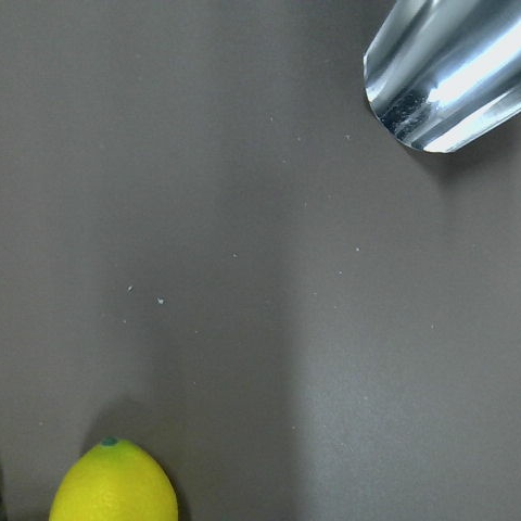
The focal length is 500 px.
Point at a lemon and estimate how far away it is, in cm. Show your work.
Location: (116, 483)
Edges: (63, 479), (167, 479)
Span in pixels = 167 − 63 = 104 px
True span ≈ 5.3 cm
Depth = focal length × true span / span in pixels = 500 × 5.3 / 104 = 25.5 cm
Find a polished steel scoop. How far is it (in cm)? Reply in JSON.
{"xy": [454, 67], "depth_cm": 25.9}
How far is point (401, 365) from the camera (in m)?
0.295
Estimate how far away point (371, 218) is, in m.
0.288
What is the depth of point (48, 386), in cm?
30.7
